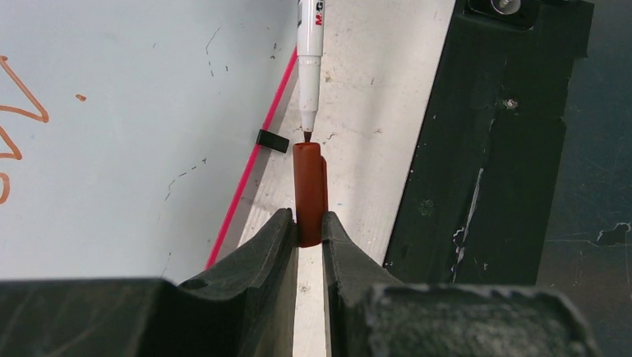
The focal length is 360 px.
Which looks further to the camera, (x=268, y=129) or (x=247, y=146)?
(x=268, y=129)

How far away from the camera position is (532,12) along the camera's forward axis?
349mm

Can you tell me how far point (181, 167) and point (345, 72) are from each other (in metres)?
0.18

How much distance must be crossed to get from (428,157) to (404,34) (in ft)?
0.41

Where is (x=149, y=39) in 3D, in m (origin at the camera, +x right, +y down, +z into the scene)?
(-0.113, -0.094, 0.241)

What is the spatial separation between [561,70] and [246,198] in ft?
1.07

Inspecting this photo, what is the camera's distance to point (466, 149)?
1.078 ft

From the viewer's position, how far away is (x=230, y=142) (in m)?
0.28

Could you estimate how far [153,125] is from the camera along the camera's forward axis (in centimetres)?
24.4

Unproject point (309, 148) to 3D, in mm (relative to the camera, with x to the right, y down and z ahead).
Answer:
(-2, -11, 138)

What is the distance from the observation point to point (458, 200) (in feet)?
1.05

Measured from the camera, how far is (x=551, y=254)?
31.2 centimetres

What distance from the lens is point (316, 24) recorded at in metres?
0.13

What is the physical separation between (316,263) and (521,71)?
10.61 inches

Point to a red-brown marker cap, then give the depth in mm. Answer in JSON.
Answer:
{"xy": [309, 189], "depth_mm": 139}

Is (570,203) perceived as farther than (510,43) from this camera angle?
No

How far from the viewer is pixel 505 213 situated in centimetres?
31.8

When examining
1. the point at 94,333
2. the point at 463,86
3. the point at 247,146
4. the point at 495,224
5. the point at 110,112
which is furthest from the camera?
the point at 463,86
